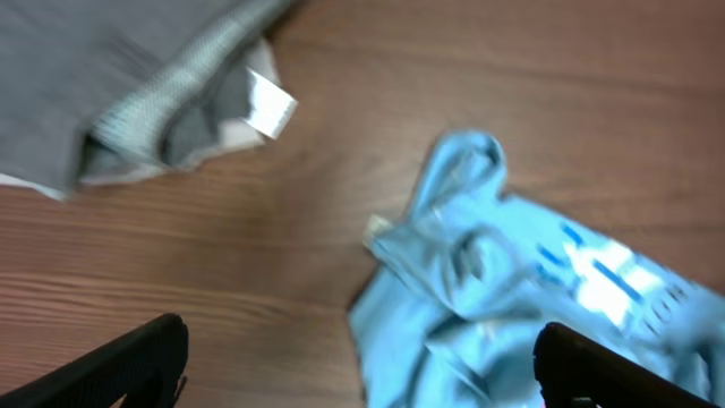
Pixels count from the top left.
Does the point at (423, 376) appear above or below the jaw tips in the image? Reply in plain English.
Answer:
The point at (423, 376) appears below the jaw tips in the image.
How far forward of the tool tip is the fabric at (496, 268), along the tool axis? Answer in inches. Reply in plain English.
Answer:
Measured along the approach axis, the fingertips are short of the fabric at (496, 268) by 6.2 inches.
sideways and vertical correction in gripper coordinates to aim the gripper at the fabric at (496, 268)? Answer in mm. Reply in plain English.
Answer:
Aligning the claw with the fabric at (496, 268) in gripper coordinates takes 101 millimeters right and 93 millimeters down.
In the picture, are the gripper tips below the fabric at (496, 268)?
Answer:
Yes.
